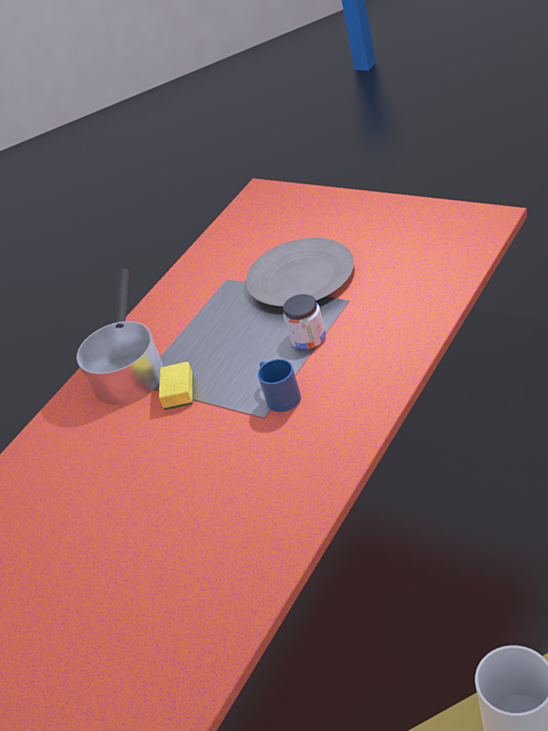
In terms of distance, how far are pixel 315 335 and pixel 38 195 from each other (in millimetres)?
2799

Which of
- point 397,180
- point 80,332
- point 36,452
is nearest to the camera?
point 36,452

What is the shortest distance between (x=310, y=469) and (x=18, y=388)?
6.250ft

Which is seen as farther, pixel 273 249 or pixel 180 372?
pixel 273 249

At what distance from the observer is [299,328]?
6.920ft

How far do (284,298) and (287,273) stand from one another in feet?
0.328

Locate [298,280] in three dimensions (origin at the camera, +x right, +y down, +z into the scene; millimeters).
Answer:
(58, -200, 2339)

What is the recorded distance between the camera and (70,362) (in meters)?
3.570

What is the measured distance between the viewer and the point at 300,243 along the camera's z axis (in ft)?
7.948

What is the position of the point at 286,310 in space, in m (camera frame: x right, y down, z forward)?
(0.026, -0.116, 2.107)

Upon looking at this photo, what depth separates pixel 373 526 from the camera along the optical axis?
2707mm

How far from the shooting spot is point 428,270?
2265 millimetres

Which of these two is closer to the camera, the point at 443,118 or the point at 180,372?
the point at 180,372

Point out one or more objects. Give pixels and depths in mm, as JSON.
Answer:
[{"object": "mug", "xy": [279, 385], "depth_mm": 1975}, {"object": "pot", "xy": [118, 354], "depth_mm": 2271}]

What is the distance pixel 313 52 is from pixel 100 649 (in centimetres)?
395.0

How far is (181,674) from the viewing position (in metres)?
1.622

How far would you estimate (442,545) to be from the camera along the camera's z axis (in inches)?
102.68

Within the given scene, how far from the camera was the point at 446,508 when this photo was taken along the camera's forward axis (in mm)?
2695
